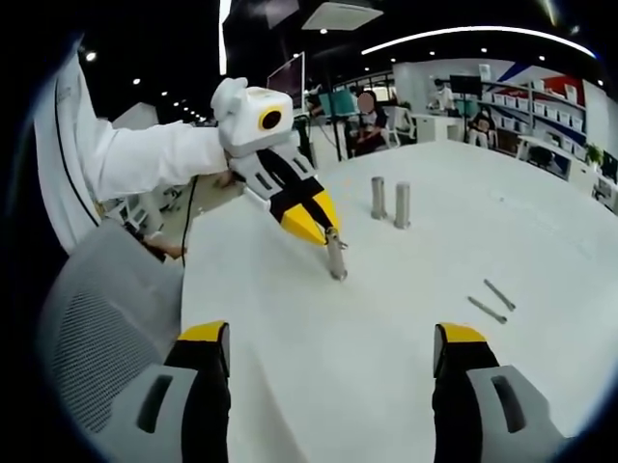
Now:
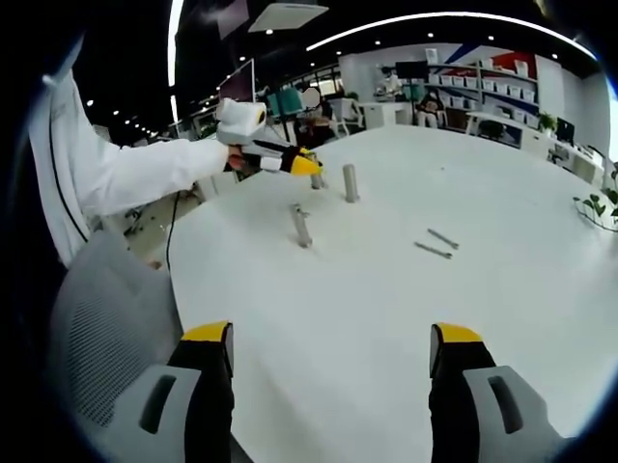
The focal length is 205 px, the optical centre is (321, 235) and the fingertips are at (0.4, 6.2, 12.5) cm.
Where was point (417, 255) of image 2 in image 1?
[469, 311]
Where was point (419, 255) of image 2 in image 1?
[472, 312]
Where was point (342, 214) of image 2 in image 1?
[388, 242]
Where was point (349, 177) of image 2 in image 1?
[402, 199]
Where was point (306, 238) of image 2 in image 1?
[340, 269]
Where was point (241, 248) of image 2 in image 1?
[264, 264]
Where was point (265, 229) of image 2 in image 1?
[295, 245]
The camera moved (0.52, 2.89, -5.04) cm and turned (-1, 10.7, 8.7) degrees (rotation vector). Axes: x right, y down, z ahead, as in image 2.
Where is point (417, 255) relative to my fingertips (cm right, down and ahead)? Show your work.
In image 1: (469, 311)
Lens distortion: too large to triangulate
Estimated depth ≈ 22.9 cm
Right of the camera ≈ 11.7 cm
Down from the camera ≈ 2.4 cm
From the fingertips = (right, down, depth) - fingertips = (11.7, 2.4, 22.9) - (0.4, 6.2, 12.5) = (11.3, -3.8, 10.4) cm
Between the fingers? no
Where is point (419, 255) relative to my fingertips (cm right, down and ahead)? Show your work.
In image 1: (472, 312)
Lens distortion: too large to triangulate
Estimated depth ≈ 22.7 cm
Right of the camera ≈ 11.9 cm
Down from the camera ≈ 2.4 cm
From the fingertips = (right, down, depth) - fingertips = (11.9, 2.4, 22.7) - (0.4, 6.2, 12.5) = (11.5, -3.8, 10.2) cm
Between the fingers? no
